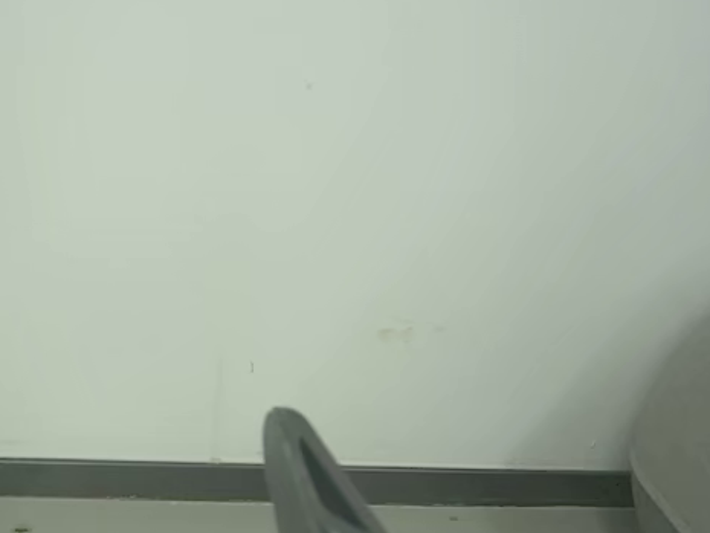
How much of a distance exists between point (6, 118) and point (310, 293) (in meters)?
0.310

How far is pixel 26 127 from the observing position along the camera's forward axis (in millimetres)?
587

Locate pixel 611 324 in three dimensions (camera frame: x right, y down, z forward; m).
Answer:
(0.233, 0.060, 0.811)

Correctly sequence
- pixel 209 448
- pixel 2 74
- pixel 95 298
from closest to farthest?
pixel 2 74 → pixel 95 298 → pixel 209 448

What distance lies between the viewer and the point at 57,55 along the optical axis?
1.882 ft

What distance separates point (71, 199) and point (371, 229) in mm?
264

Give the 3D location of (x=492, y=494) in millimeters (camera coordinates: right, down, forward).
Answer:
(150, 250, 872)

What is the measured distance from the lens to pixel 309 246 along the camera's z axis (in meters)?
0.698

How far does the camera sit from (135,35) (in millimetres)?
586

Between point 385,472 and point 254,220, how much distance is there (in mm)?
328

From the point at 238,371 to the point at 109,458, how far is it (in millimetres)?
172

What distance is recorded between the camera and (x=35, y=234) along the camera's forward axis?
2.047 ft

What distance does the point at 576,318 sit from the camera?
0.800m

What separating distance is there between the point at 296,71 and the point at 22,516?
50.4 centimetres

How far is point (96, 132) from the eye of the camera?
0.606 meters

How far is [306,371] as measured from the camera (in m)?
0.756

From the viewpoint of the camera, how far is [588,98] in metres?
0.704

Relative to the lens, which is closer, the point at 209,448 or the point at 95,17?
the point at 95,17

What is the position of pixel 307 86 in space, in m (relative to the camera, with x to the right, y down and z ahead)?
(-0.040, -0.140, 0.639)

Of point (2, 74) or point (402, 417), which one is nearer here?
point (2, 74)

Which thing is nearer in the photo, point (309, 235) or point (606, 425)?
point (309, 235)

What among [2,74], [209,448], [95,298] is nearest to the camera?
[2,74]

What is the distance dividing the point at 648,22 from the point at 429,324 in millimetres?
284
